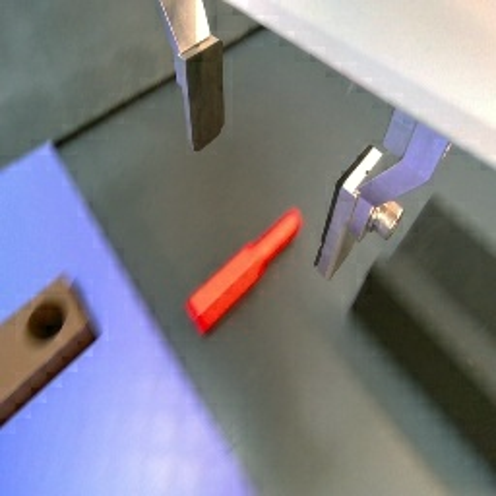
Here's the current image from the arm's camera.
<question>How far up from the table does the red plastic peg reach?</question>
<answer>approximately 0.021 m</answer>
